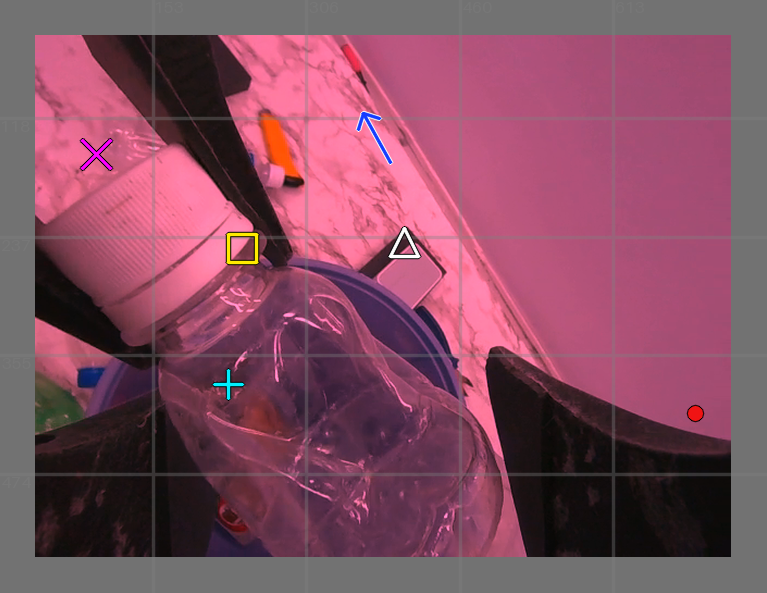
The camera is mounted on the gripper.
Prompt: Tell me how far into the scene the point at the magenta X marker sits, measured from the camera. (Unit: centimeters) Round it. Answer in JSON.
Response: {"estimate_cm": 52}

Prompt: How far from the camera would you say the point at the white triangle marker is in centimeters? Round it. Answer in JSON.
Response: {"estimate_cm": 68}

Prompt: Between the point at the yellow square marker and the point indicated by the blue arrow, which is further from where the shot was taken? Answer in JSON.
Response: {"estimate": "point indicated by the blue arrow"}

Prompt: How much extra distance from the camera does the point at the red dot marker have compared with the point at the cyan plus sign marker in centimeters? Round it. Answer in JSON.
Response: {"estimate_cm": 57}

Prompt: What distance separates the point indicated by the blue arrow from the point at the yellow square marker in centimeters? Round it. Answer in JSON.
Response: {"estimate_cm": 75}

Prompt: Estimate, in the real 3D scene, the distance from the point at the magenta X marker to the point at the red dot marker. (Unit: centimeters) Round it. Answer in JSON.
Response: {"estimate_cm": 91}

